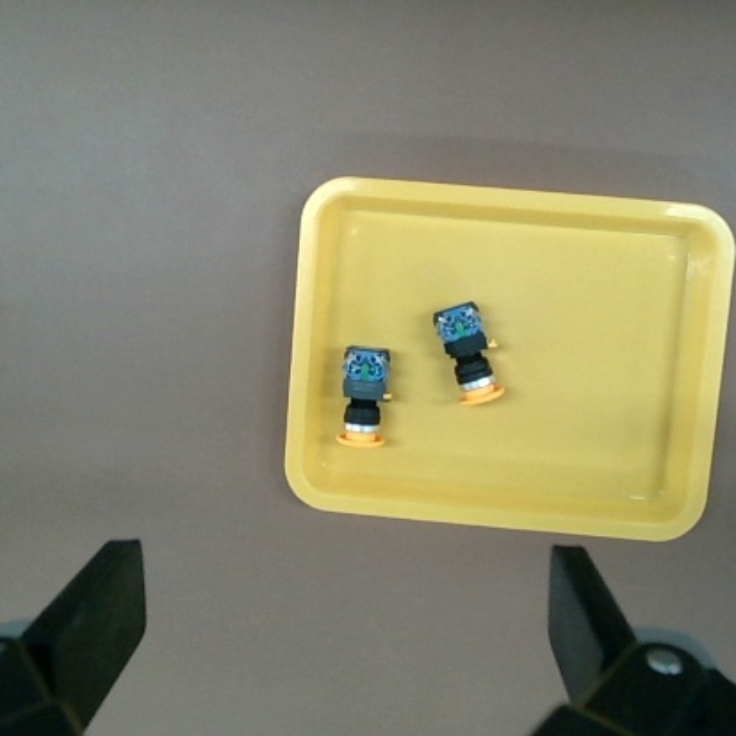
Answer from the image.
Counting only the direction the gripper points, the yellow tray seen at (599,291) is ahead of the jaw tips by 397 mm.
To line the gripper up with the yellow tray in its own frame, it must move 30 mm up.
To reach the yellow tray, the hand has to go right.
